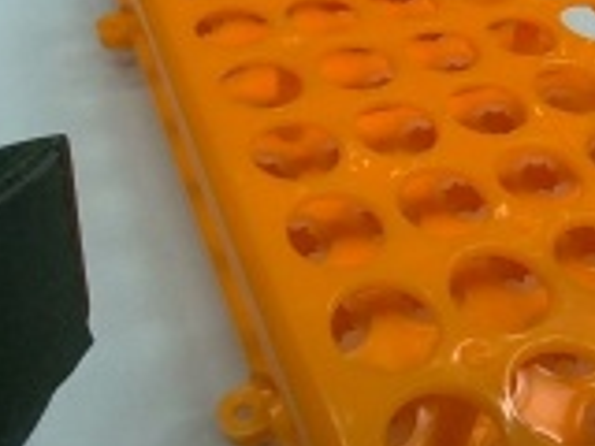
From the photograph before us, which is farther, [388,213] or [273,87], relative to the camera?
[273,87]

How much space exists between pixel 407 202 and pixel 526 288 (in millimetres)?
29

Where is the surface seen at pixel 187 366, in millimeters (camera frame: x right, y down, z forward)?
(-24, 32, 190)

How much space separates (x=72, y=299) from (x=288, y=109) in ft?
0.305

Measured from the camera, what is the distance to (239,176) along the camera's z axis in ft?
0.527

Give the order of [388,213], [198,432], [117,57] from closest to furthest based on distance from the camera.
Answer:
[388,213] < [198,432] < [117,57]

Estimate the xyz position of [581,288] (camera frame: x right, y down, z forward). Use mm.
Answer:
(52, 12, 144)

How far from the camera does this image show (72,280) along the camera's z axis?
90 mm

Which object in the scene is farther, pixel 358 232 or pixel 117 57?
pixel 117 57

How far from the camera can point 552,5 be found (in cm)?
20.3

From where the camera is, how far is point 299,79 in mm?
182

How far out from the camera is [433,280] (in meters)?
0.145

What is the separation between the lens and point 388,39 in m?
0.193

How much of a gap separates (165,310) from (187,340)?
0.010 m

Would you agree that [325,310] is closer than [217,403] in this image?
Yes

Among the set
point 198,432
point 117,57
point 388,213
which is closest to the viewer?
point 388,213

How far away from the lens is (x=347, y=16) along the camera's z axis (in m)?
0.203

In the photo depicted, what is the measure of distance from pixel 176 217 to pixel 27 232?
13.7cm

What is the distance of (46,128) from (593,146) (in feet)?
0.503

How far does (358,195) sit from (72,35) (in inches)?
5.94

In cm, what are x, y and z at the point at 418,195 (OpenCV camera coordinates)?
(2.5, -0.6, 16.2)

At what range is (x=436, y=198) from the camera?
0.537ft

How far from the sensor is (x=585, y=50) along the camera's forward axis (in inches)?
7.48
